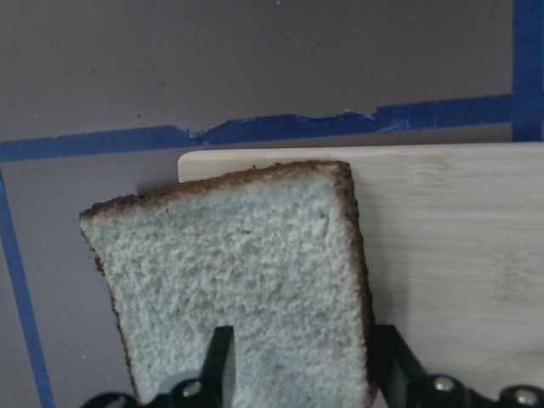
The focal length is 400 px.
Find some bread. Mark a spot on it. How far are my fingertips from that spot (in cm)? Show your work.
Where the fingertips would meet: at (302, 346), depth ~ 16.0 cm
Bread: at (253, 251), depth ~ 14.2 cm
Ahead = object depth - fingertip depth = 14.2 - 16.0 = -1.8 cm
Right of the fingertips ~ -1.9 cm
Down from the fingertips ~ -4.1 cm
Total distance = sqrt(ahead**2 + right**2 + down**2) = sqrt((-1.8)**2 + (-1.9)**2 + (-4.1)**2) = 4.9 cm
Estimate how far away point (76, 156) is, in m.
0.182
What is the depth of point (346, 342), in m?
0.142
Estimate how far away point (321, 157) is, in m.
0.150
